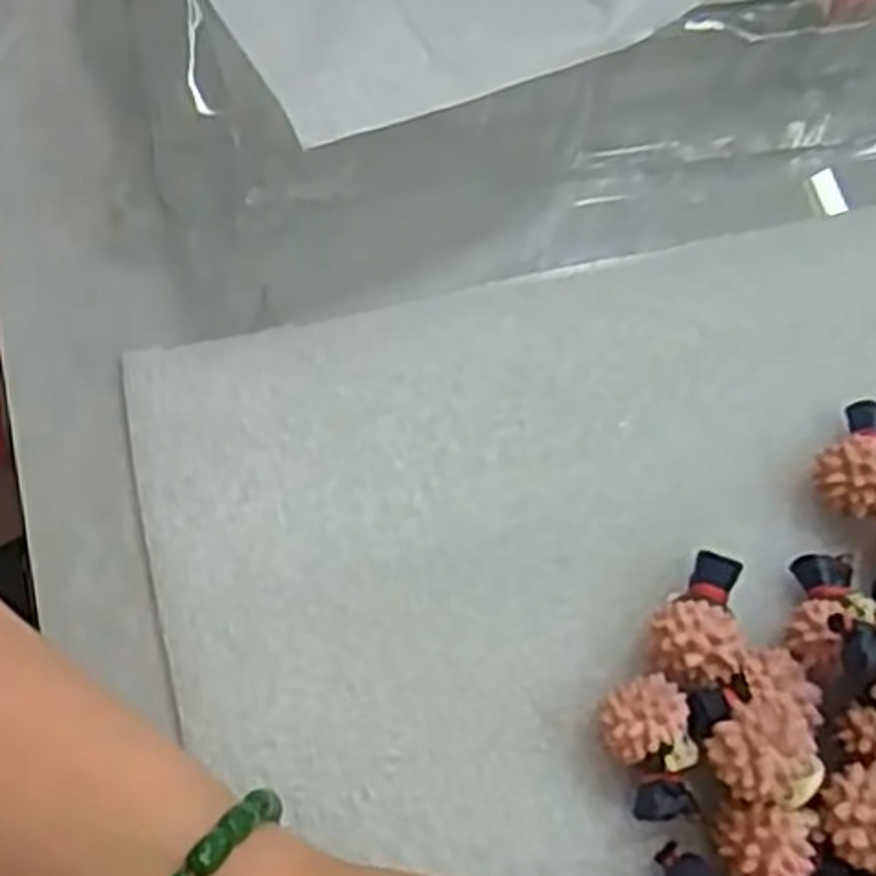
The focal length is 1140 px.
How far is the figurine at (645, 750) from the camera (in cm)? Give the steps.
Edges: (630, 680), (674, 820)
Real span: about 3.2 cm
Span in pixels = sqrt((674 - 630)^2 + (820 - 680)^2) = 147 px
Depth = focal length * real span / span in pixels = 1140 * 3.2 / 147 = 24.8 cm
